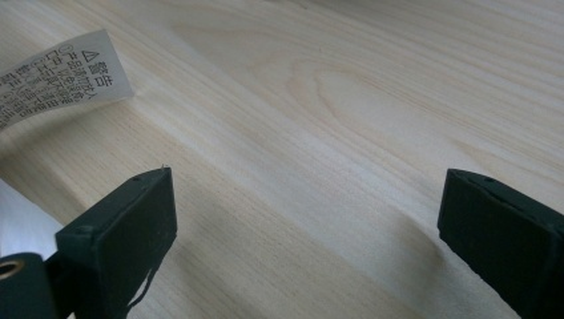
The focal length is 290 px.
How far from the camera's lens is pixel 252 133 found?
4.95 inches

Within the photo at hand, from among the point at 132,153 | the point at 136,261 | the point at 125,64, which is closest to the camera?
the point at 136,261

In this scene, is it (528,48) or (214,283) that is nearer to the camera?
(214,283)

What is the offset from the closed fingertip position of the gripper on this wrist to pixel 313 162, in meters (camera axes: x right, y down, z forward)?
(0.004, -0.005, 0.006)

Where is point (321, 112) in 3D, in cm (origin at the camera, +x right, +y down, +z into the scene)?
(1.8, -2.1, 13.1)

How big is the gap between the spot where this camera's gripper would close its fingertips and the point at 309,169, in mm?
5

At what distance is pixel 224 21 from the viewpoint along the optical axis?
0.17 m

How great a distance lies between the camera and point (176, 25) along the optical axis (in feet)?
0.54

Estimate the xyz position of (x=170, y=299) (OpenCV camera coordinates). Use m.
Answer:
(-0.036, 0.046, 0.094)

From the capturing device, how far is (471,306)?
91mm

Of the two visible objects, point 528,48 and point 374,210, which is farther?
point 528,48

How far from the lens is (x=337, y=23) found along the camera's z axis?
162 mm

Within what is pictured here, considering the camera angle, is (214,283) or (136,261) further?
(214,283)

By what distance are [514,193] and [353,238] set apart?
5.0cm

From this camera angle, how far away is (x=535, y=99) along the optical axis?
0.13m

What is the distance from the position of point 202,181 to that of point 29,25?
5.96 inches

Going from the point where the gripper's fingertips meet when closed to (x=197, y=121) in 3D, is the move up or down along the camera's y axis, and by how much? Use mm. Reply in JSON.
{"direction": "up", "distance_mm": 23}

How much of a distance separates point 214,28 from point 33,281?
14.7cm

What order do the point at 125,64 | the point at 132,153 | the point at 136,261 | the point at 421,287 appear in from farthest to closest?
the point at 125,64, the point at 132,153, the point at 421,287, the point at 136,261

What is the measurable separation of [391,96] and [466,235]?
0.254 feet

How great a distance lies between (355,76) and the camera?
14.1cm

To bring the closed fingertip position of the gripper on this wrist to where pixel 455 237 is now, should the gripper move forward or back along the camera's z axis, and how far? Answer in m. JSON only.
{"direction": "back", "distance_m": 0.033}

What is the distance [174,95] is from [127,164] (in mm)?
40

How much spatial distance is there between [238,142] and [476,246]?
0.09 m

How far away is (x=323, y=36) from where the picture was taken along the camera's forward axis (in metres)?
0.16

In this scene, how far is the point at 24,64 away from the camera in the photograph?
0.325 feet

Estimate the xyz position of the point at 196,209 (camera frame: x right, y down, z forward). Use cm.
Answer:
(-3.2, 1.9, 10.9)
